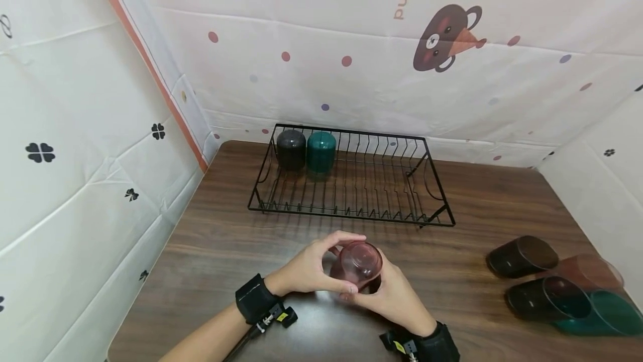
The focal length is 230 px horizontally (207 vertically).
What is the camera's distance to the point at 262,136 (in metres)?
0.680

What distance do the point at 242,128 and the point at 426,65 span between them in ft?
1.612

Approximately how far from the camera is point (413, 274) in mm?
488

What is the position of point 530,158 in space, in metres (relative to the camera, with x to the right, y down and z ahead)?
(0.626, -0.068, 0.695)

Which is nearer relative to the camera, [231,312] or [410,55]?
[231,312]

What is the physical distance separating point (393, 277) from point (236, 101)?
1.819 ft

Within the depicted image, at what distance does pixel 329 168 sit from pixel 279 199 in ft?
0.529

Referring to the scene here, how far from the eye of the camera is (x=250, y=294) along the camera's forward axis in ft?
1.215

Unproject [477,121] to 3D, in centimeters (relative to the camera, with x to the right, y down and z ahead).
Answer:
(39.0, -16.1, 58.0)

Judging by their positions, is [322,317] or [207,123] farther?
[207,123]

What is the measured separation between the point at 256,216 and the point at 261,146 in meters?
0.255

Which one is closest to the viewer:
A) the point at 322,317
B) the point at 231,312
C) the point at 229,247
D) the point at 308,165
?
the point at 231,312

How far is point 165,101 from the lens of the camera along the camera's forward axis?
1.510 feet

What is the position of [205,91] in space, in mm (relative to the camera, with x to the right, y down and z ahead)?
(-282, -238, 567)

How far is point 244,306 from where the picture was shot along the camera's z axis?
0.351m

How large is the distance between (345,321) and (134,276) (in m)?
0.482

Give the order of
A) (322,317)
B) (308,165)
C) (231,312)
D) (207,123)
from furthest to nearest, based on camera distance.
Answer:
(207,123), (308,165), (322,317), (231,312)

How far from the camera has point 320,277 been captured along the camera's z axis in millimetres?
364

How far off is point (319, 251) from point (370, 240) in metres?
0.202

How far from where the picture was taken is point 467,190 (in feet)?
2.141

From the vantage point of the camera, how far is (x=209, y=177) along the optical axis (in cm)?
61.8

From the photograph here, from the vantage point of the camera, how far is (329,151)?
0.569 meters

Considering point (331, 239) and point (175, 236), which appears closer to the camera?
point (331, 239)
